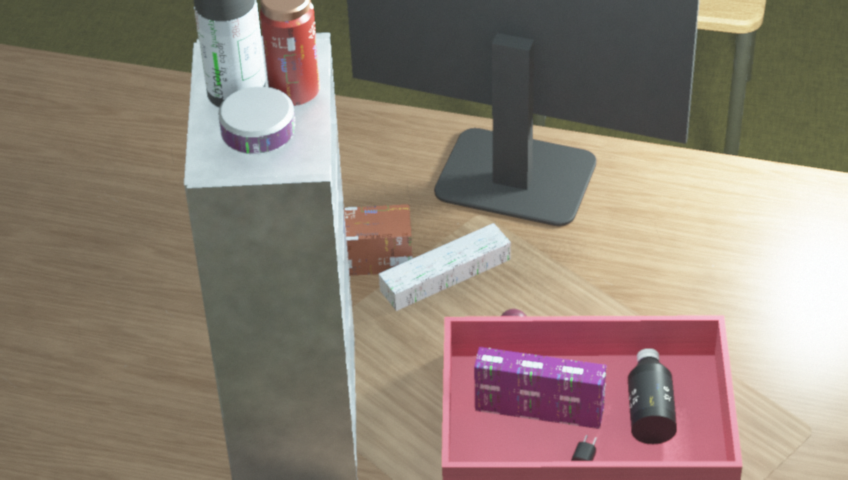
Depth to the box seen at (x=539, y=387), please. about 253 cm
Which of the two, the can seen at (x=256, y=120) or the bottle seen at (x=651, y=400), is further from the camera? the bottle
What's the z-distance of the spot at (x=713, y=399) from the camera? about 259 cm
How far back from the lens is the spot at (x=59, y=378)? about 266 cm
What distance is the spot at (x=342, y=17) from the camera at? about 426 cm
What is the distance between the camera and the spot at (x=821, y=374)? about 262 cm
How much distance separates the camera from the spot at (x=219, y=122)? about 216 cm
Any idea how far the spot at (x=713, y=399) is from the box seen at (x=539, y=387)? about 25 cm
